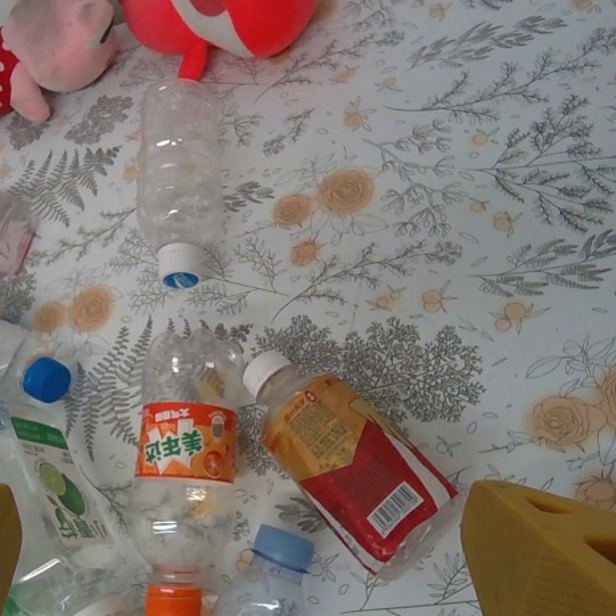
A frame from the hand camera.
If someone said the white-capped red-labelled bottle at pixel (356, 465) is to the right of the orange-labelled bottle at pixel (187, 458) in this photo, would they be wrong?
no
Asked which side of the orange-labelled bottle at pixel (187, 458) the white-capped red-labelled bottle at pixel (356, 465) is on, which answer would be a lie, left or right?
left
